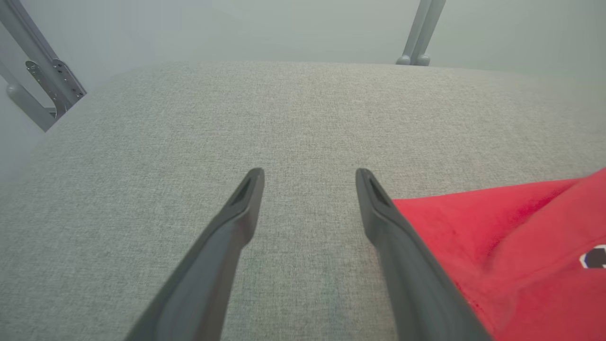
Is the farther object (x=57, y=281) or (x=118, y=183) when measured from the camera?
(x=118, y=183)

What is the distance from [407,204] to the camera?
177 millimetres

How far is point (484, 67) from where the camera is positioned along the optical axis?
70.8 centimetres

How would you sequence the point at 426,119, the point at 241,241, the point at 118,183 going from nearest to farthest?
the point at 241,241, the point at 118,183, the point at 426,119

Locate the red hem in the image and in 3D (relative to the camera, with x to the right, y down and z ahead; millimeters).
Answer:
(520, 237), at (146, 49, 153)

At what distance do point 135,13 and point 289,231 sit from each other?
0.650 metres

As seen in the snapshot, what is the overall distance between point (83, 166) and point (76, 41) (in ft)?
1.918

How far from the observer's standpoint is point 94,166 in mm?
195

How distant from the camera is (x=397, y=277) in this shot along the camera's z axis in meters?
0.068

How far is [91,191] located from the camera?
179 mm

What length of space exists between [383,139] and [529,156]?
0.459 ft

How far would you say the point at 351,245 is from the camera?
158 mm

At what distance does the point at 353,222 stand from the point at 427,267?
0.104 metres

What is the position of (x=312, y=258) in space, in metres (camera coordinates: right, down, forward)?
(0.005, 0.061, 0.151)

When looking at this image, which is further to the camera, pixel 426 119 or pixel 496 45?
pixel 496 45

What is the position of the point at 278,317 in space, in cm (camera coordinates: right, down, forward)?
(-1.6, 8.7, 13.2)

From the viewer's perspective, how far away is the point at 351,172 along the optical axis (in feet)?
0.642

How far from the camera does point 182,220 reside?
165mm
